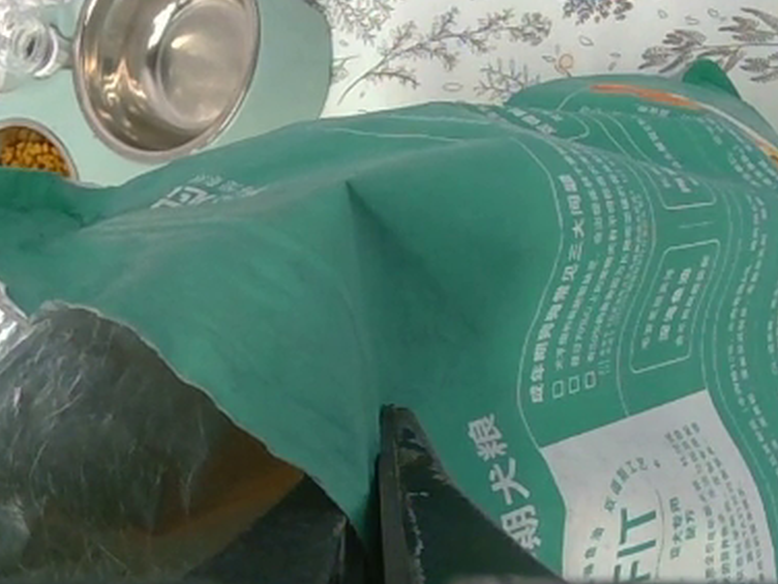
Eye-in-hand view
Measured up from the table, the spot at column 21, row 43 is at 6.3 centimeters.
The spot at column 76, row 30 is 5.7 centimeters above the table.
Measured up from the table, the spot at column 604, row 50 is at 0.0 centimeters.
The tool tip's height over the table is 34.1 centimeters.
